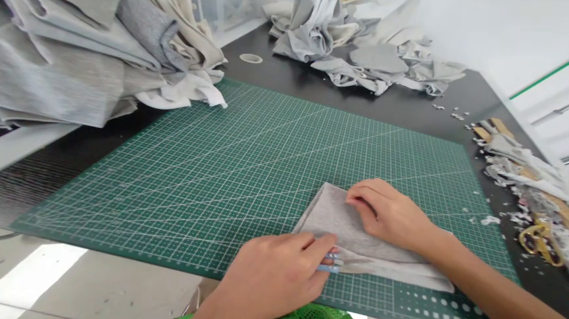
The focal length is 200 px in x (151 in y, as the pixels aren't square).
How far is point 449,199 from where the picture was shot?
33.8 cm

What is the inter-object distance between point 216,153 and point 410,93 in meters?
0.66

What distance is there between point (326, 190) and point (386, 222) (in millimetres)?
93

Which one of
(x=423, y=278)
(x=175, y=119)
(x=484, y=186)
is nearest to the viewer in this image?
(x=423, y=278)

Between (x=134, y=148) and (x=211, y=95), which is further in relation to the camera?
(x=211, y=95)

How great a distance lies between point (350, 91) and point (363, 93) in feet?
0.13

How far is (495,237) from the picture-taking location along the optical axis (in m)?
0.30

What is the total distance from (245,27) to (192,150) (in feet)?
2.11

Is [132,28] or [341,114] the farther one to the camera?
[341,114]

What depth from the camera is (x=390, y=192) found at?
246 mm

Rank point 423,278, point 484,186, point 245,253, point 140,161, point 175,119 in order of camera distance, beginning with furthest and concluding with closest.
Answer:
point 484,186 > point 175,119 > point 140,161 > point 423,278 > point 245,253

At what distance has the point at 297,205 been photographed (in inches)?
10.96

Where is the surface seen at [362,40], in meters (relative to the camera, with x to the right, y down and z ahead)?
(0.261, -0.525, 0.689)

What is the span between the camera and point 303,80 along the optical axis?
25.54 inches

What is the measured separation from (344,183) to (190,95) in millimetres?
355

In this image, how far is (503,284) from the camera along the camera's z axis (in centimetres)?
19.5

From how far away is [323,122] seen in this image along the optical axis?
1.387 ft

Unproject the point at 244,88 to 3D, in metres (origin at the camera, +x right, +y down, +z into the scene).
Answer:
(-0.085, -0.204, 0.457)

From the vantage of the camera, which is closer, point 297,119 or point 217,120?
point 217,120

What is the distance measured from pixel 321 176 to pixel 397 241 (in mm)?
152

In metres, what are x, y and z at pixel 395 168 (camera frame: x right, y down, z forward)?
(0.210, 0.024, 0.368)

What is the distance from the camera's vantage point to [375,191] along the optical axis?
0.25 m

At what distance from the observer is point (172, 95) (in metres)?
0.36
